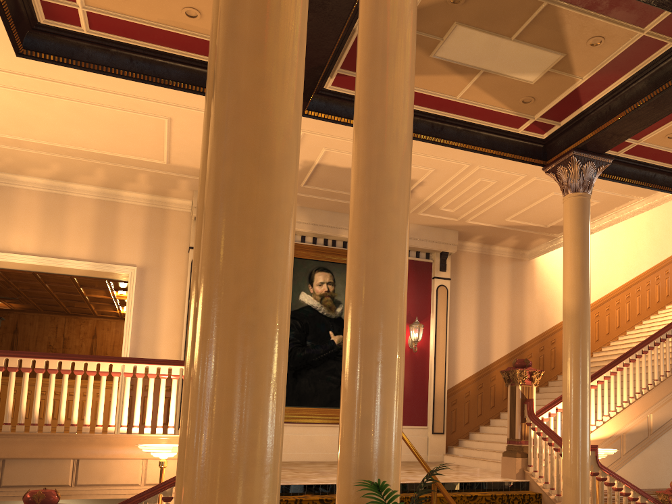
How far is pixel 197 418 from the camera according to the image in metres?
2.05

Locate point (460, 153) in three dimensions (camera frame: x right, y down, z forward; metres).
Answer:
(1.84, -1.46, 9.02)

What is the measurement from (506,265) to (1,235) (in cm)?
986

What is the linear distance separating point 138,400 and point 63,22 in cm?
401

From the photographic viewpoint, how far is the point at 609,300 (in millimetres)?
13854

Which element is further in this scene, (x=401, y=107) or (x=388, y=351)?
(x=401, y=107)

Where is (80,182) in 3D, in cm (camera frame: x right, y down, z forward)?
(-443, -115, 1100)

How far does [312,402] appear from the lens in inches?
433

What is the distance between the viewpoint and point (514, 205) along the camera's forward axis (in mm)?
10841

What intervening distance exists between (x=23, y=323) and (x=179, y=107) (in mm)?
9653

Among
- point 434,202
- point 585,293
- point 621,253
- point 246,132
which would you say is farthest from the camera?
point 621,253

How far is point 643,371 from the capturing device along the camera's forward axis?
9042 millimetres

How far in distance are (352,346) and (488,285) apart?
10408 mm

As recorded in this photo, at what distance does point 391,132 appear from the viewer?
3.44 metres

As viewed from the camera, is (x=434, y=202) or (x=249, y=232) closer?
(x=249, y=232)

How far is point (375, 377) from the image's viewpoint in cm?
305

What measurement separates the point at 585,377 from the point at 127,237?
8212mm

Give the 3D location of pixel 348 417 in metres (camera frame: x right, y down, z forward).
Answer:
(0.07, 0.87, 3.05)

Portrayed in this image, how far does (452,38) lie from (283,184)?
184 inches

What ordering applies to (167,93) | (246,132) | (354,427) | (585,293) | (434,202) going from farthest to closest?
1. (434,202)
2. (167,93)
3. (585,293)
4. (354,427)
5. (246,132)

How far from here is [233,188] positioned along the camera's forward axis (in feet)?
7.37

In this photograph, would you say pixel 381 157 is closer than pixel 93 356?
Yes

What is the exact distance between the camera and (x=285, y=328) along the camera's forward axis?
7.24 feet
